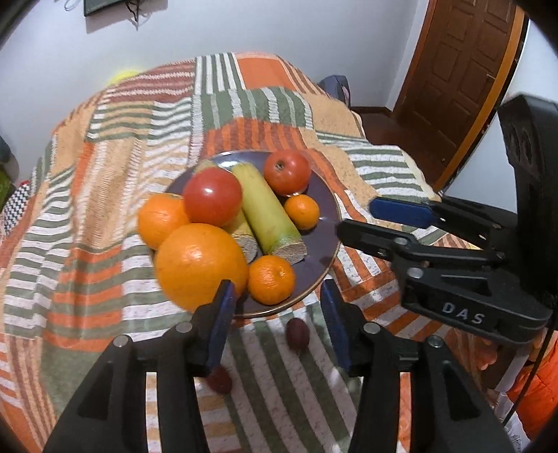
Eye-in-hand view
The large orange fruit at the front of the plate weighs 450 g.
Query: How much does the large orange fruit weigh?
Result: The large orange fruit weighs 450 g.
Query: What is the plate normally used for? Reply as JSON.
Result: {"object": "plate", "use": "holding or serving food"}
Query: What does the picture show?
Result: It shows a black gripper in front of a dark plate of fruit on a bed with a striped cover.
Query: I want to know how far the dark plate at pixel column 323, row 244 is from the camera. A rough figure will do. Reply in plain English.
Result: It's roughly 200 millimetres from the lens.
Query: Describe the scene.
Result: A dark round plate piled with fruit sits on a bed covered with a striped, multicoloured spread. A black gripper reaches in from the right and bottom of the view, with part of a person's hand visible at the right. Pale walls and a brown door are in the background.
